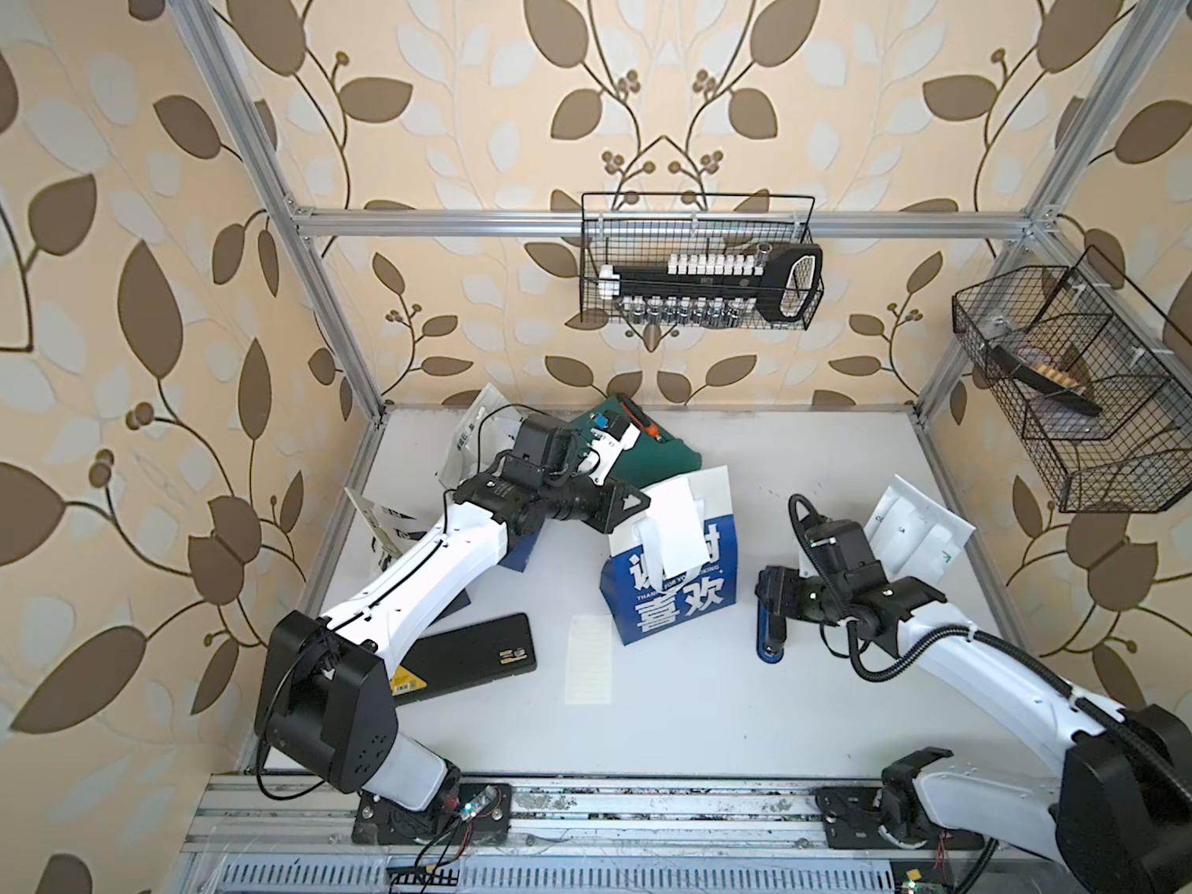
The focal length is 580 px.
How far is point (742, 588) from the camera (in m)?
0.94
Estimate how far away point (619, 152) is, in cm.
86.6
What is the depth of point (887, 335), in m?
1.13
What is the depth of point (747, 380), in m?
1.21
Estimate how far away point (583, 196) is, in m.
0.88
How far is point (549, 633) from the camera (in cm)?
91.9
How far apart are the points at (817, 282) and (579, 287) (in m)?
0.35
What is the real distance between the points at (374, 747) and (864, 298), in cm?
103.6
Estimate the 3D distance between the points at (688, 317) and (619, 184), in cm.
23.4
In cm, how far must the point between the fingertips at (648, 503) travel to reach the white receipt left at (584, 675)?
29.7
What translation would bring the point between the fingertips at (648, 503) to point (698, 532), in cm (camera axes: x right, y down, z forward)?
7.2, 4.4, 2.4
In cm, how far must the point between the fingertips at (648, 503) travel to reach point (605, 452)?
11.5
